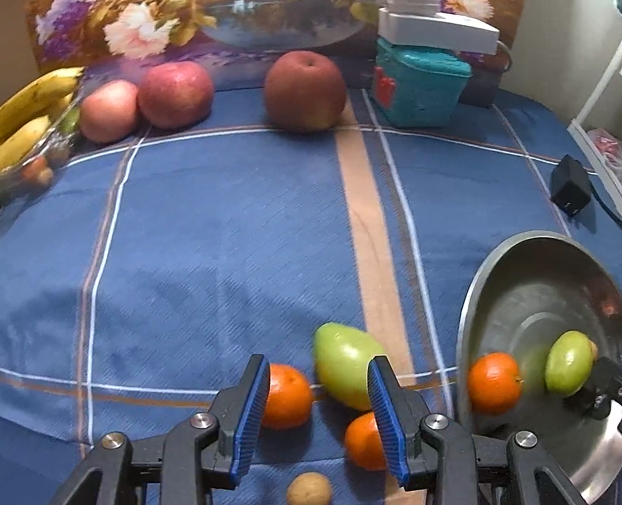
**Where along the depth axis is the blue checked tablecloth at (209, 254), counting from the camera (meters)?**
Its depth is about 0.204 meters.

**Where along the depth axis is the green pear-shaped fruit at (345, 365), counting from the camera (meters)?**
Its depth is about 0.147 meters.

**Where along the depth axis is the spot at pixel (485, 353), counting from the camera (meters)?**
Its depth is about 0.181 meters.

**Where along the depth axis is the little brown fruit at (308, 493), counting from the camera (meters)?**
Its depth is about 0.121 meters.

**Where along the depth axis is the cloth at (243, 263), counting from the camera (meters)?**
Its depth is about 0.202 meters.

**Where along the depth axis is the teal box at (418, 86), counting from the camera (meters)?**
Its depth is about 0.244 meters.

